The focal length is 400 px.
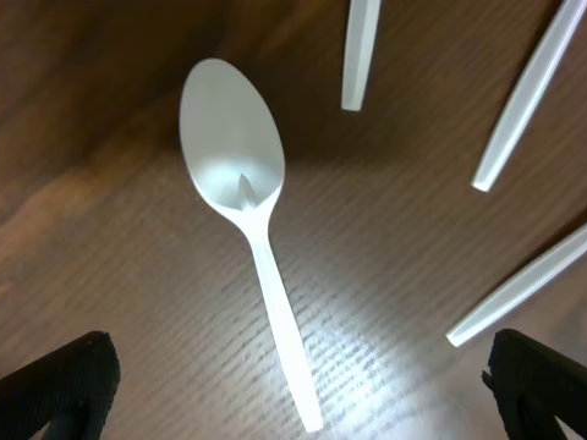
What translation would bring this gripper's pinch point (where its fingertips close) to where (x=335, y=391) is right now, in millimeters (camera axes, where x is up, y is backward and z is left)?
(-46, -90, -19)

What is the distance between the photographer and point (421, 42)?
161mm

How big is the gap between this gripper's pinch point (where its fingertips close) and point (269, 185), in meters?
0.084

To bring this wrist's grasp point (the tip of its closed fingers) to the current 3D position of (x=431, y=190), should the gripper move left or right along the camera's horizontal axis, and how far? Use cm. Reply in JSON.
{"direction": "right", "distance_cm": 5.9}

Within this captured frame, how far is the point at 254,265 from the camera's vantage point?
0.172 m

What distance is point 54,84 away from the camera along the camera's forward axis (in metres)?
0.155

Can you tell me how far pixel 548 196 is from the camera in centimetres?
17.5

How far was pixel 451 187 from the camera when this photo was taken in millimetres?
172

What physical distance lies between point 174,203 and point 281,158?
4.9 cm

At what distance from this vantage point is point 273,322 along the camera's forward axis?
6.96 inches

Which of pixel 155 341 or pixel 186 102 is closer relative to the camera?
pixel 186 102

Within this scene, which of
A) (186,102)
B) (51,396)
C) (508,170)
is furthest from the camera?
(508,170)

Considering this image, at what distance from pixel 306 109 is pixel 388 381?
0.130 metres

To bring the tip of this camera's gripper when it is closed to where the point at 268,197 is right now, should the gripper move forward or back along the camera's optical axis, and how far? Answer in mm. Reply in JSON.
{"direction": "forward", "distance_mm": 68}

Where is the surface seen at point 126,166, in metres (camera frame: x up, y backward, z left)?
(0.022, -0.162, 0.068)

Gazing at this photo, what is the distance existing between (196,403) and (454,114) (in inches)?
6.77

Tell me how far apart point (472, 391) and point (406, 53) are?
0.522 feet

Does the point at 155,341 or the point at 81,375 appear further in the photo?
the point at 155,341

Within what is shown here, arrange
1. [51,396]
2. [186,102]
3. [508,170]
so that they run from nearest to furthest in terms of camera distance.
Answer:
[51,396], [186,102], [508,170]

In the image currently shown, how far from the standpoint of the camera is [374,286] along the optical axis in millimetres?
177

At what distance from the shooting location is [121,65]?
156mm

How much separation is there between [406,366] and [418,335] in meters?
0.016

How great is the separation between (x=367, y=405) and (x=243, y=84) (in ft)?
0.505

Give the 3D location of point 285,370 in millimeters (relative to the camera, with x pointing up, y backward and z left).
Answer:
(-69, -181, 4)

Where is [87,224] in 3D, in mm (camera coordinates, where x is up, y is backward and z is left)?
(-2, -165, 86)

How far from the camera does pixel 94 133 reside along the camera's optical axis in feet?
0.522
